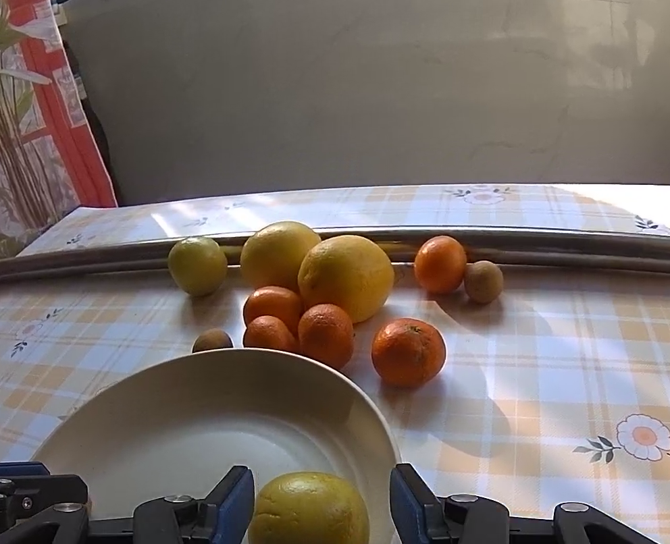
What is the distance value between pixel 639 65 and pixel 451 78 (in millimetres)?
570

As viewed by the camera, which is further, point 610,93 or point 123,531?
point 610,93

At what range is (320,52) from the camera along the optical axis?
4.754 feet

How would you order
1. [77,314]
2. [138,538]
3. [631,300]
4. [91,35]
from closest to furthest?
1. [138,538]
2. [631,300]
3. [77,314]
4. [91,35]

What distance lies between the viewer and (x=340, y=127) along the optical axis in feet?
5.116

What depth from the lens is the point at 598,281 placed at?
1.104 ft

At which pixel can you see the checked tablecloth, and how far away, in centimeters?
[650, 372], 25.1 centimeters

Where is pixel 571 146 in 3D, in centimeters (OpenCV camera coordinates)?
(70.3, -40.2, 138.4)

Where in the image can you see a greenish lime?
(197, 266)

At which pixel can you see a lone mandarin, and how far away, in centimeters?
(440, 264), 34.1 centimeters

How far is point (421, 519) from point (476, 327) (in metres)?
0.236

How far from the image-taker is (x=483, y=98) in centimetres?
139.8

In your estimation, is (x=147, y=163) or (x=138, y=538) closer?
(x=138, y=538)

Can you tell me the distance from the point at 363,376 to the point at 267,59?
1428mm

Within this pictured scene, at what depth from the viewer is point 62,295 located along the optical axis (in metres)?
0.462

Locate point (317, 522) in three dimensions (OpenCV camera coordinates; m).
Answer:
(-0.006, 0.089, 0.166)

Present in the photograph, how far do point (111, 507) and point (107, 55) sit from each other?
178.2 centimetres

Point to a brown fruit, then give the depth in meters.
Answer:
(482, 281), 0.329 meters

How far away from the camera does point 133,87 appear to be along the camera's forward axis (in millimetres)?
1635

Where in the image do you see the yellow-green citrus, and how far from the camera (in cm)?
[308,531], 16.4 cm

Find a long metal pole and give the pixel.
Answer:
(582, 254)

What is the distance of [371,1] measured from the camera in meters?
1.332

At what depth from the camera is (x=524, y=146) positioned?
142.9 centimetres
